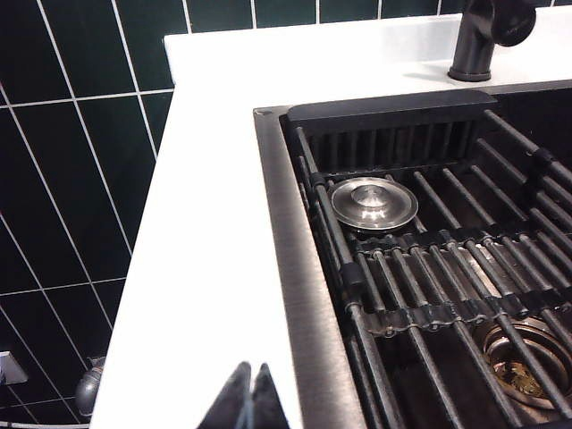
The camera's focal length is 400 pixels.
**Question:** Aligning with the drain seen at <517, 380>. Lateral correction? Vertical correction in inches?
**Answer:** right 9.4 inches; down 10.9 inches

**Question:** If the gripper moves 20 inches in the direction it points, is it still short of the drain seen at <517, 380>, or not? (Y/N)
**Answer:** N

